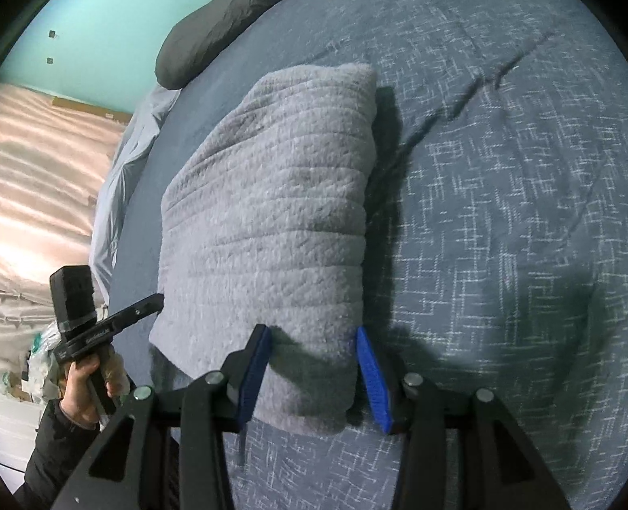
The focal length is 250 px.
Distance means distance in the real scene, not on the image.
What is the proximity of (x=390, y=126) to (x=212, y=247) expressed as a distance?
0.154 m

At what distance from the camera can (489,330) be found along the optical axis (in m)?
0.098

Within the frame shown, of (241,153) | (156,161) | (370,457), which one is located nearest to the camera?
(370,457)

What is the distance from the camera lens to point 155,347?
334 mm

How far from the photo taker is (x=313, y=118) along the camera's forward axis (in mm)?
129

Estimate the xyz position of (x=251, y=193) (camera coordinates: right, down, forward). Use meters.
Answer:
(-0.037, -0.037, 0.143)

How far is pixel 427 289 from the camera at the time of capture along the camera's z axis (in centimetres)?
12.7

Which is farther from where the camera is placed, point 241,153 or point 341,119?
point 241,153

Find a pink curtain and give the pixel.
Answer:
[39,172]

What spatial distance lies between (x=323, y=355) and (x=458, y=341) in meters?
0.071

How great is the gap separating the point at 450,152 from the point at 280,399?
0.177 meters

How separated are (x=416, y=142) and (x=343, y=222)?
0.281ft

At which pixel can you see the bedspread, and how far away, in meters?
(496, 233), 0.108 meters

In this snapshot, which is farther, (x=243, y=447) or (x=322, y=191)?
(x=243, y=447)

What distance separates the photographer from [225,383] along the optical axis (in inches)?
2.87

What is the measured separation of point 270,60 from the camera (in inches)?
13.24

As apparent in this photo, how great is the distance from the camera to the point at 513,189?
0.103 m

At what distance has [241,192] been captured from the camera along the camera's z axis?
0.501 ft

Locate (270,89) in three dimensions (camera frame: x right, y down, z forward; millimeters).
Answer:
(-32, -123, 152)
